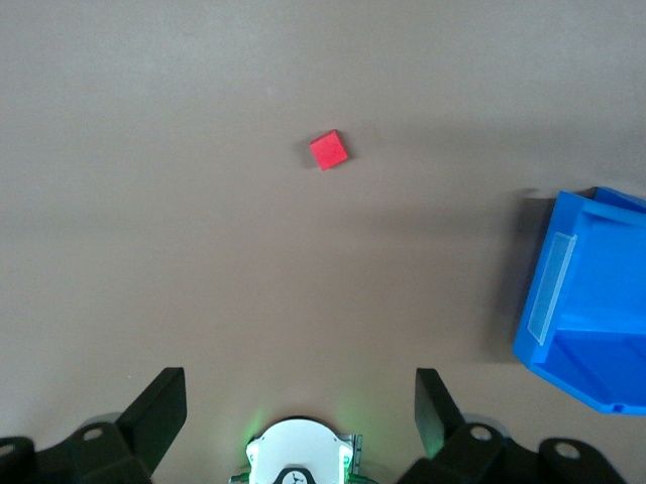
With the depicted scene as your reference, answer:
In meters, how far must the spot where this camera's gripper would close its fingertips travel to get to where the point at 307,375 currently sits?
0.489

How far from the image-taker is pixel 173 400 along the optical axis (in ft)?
0.452

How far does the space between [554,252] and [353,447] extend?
1.535 feet

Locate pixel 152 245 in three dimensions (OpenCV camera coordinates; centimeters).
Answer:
(-24.3, -0.1, 54.8)

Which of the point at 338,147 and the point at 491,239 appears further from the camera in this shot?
the point at 491,239

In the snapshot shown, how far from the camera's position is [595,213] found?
435 mm

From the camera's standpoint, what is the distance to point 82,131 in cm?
49.0

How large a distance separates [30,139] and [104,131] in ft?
0.321

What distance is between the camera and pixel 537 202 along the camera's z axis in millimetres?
513

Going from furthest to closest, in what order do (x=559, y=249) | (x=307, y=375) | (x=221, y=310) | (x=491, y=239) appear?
(x=307, y=375)
(x=221, y=310)
(x=491, y=239)
(x=559, y=249)

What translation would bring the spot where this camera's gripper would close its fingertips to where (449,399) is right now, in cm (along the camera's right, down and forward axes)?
(5.0, -1.3, -3.9)

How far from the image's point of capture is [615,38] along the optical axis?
0.438 meters

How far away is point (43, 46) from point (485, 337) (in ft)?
2.290

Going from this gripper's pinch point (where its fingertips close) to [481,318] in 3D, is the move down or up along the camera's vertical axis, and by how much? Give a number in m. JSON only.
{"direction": "down", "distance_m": 0.045}

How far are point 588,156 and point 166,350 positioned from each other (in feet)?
2.166

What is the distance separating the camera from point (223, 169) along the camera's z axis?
505 mm

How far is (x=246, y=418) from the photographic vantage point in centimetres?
66.9

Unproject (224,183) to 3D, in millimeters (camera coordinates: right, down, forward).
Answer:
(-132, -83, 511)

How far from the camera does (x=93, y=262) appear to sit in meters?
0.560

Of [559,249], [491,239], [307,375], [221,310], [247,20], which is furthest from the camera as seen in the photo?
[307,375]

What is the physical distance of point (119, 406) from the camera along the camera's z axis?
665 millimetres

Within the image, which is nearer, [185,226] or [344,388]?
[185,226]

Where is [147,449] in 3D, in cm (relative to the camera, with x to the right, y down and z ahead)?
(-5.5, 6.2, 11.9)

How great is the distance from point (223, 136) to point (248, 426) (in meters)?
0.487

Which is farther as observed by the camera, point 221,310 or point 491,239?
point 221,310

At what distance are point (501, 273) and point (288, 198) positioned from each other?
0.318 m

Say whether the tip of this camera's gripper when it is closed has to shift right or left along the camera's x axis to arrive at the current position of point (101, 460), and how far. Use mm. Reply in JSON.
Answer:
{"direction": "left", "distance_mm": 43}
